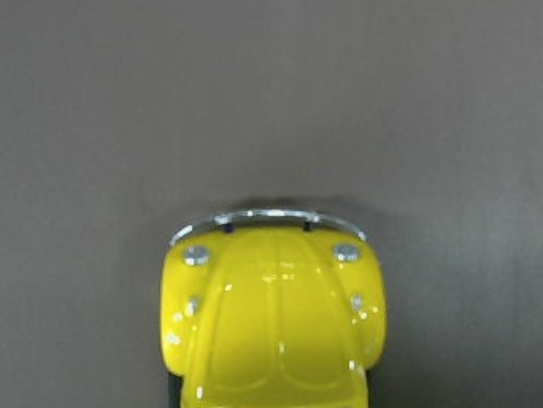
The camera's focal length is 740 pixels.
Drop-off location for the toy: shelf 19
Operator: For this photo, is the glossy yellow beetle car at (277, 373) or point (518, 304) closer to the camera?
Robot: the glossy yellow beetle car at (277, 373)
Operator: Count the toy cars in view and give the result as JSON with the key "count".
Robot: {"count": 1}
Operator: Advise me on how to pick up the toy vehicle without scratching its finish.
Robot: Grip its sides gently with soft pads.
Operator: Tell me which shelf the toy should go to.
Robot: The toy should go to shelf 19.
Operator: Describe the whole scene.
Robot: A shiny toy car sits on a plain grey surface, seen from above. Its yellow front end, with a silver bumper, enters from the bottom of the view. The rest of the surface is empty.
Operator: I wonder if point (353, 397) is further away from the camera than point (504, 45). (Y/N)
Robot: N
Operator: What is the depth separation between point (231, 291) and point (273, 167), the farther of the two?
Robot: about 2.6 cm
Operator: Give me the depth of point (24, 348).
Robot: about 16.8 cm
